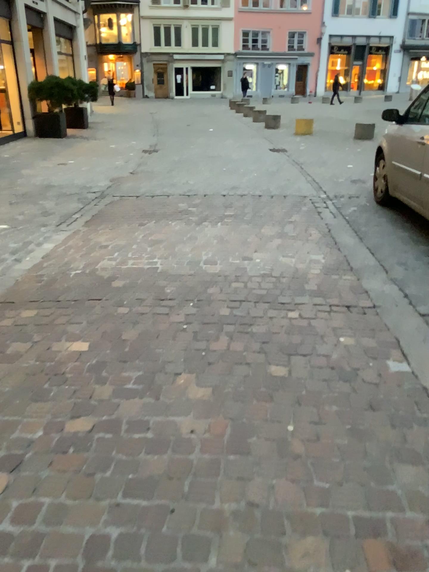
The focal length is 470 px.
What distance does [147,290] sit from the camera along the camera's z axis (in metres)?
3.26

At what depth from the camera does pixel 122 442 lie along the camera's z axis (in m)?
1.85

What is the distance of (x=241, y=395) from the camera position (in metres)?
2.15

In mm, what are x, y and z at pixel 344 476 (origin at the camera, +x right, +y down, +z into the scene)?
(474, 713, 1713)

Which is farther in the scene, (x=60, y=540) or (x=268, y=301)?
(x=268, y=301)

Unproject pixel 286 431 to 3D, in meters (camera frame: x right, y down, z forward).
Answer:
(0.30, 0.62, 1.93)

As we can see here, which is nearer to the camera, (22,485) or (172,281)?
(22,485)

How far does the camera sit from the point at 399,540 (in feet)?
4.83

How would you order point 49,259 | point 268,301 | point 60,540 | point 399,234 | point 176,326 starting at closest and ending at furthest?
point 60,540, point 176,326, point 268,301, point 49,259, point 399,234

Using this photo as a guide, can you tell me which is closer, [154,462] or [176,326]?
[154,462]

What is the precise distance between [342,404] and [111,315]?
148 cm

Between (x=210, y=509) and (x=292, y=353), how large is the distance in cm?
112

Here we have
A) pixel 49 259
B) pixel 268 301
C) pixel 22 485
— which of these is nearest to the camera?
pixel 22 485

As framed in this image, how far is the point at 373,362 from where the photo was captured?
2473 mm

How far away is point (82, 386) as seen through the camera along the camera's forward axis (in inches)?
87.0

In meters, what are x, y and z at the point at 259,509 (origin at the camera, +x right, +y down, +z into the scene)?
(0.15, 0.76, 1.56)

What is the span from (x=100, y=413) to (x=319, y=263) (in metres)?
2.37

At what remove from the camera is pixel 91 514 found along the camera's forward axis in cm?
154

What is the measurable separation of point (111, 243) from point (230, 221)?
52.1 inches

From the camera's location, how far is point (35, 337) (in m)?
2.67

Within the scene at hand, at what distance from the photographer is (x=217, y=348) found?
254 cm

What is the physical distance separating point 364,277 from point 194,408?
2.08 meters

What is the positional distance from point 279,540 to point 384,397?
964 millimetres
